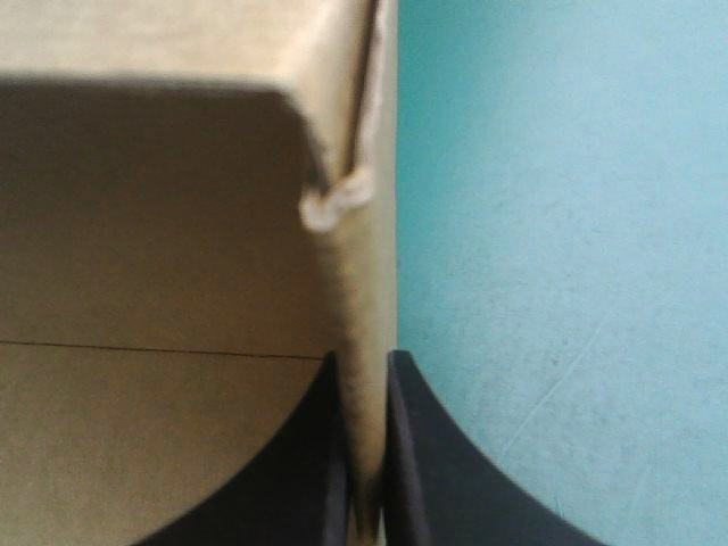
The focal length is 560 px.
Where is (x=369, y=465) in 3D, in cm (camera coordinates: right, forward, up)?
(0.1, 9.1, -3.5)

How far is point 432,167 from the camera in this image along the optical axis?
0.919 ft

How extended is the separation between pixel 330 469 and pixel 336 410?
0.057 ft

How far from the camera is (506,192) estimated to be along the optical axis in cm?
26.5

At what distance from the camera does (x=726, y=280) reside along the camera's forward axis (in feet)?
0.744

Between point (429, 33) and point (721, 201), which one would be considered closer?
point (721, 201)

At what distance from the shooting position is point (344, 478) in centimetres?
7.6

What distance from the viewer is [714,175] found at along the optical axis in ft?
0.820

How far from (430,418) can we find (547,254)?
0.170 meters

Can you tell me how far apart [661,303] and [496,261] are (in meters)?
0.066

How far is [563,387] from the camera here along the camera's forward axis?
0.726 ft

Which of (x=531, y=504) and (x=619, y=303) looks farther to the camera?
(x=619, y=303)

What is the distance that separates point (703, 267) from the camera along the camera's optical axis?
23.0 cm

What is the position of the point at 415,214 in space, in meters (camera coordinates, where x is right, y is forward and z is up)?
(0.026, 0.269, 0.015)

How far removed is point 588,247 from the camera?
0.243 metres

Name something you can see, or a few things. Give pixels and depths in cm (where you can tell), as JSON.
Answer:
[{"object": "bare cover", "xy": [569, 228], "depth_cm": 24.9}, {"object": "box", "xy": [172, 228]}]

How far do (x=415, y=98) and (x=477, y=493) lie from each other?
256mm

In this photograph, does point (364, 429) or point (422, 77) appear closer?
point (364, 429)
